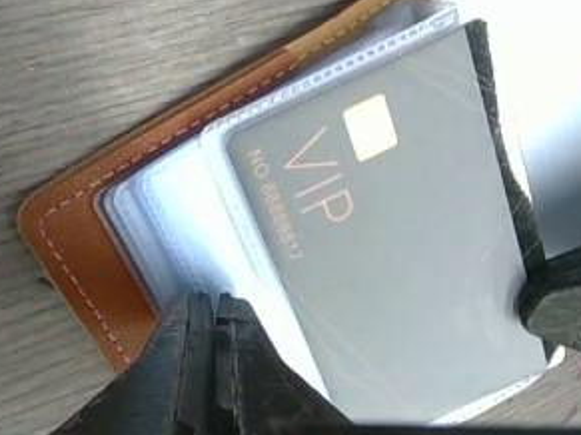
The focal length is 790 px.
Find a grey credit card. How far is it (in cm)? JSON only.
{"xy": [392, 212], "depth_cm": 15.2}
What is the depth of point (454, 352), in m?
0.169
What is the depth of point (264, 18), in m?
0.143
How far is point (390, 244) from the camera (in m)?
0.154
